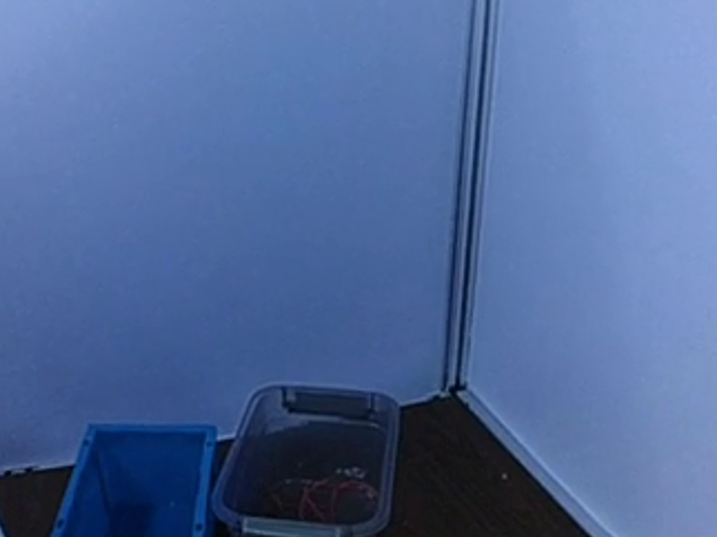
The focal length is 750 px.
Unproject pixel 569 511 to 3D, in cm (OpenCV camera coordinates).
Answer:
(25.3, 30.2, 86.9)

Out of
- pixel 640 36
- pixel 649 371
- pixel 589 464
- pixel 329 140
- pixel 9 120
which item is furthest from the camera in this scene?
pixel 329 140

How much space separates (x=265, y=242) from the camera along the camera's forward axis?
3.234 ft

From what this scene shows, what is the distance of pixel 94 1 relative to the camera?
79.2 cm

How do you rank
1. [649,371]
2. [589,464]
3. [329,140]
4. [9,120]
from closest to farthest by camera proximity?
[649,371]
[9,120]
[589,464]
[329,140]

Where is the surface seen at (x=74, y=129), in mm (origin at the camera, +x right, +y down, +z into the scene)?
(-339, -159, 841)

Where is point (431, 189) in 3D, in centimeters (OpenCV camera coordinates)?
(10.2, -11.0, 104.8)

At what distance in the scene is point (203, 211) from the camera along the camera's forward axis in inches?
37.00

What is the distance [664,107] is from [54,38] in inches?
26.30

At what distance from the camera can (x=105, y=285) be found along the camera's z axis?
0.927 meters

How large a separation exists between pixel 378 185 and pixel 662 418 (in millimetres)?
485

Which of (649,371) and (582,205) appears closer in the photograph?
(649,371)

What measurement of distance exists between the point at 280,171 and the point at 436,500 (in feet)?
1.488

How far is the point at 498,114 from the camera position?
97.9cm

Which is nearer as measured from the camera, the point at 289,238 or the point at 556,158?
the point at 556,158

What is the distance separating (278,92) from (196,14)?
14.3cm

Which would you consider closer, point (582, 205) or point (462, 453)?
point (582, 205)

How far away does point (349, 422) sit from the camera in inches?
34.96

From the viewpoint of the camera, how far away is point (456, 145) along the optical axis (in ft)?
3.396

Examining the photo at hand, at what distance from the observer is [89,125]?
2.780 feet

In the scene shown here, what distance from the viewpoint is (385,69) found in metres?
0.953

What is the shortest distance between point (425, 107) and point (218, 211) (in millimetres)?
307

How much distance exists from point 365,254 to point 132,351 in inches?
13.66
